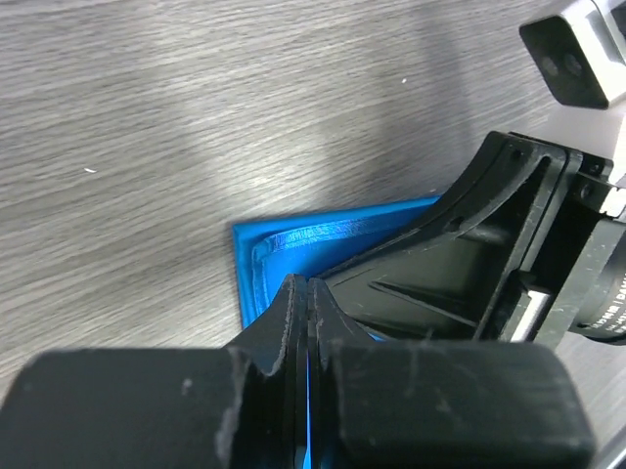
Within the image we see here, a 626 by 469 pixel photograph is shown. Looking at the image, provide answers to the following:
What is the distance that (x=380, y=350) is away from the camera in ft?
0.110

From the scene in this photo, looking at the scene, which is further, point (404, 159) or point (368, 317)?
point (404, 159)

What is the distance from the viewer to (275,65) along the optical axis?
16.8 centimetres

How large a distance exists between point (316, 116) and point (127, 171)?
8.7cm

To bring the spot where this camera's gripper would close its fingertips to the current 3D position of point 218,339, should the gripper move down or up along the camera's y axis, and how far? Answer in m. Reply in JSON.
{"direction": "down", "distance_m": 0.030}

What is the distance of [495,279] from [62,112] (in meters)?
0.176

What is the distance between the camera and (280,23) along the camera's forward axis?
0.541ft

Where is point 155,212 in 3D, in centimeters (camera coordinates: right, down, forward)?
(-6.5, -1.0, 15.7)

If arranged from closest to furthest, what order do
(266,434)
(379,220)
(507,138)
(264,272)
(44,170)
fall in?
(266,434), (44,170), (507,138), (264,272), (379,220)

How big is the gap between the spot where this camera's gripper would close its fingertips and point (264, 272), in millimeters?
35

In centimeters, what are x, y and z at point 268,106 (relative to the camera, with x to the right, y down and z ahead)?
(-2.0, -5.8, 17.0)

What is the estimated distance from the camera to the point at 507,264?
0.488ft

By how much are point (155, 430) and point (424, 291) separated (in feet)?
0.517

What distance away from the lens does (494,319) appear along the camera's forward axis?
154 mm

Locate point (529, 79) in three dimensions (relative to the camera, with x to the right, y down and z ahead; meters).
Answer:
(0.140, -0.102, 0.247)

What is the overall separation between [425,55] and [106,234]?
18.0cm

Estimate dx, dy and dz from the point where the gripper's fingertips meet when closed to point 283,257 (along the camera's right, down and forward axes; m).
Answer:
(-0.011, -0.008, 0.033)

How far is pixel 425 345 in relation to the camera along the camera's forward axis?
3.4 centimetres

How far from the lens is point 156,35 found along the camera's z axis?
14.4cm

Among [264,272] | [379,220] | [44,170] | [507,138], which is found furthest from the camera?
[379,220]

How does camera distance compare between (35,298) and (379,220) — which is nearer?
(35,298)

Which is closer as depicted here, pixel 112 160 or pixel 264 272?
pixel 112 160

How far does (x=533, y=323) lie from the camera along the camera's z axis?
0.146 meters

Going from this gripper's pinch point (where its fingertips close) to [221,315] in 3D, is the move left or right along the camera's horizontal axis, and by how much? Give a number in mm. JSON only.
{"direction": "left", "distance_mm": 40}

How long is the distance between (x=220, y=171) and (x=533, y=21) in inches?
5.68

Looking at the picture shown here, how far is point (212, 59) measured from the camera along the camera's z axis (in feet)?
0.510

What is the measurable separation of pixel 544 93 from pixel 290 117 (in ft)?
0.621
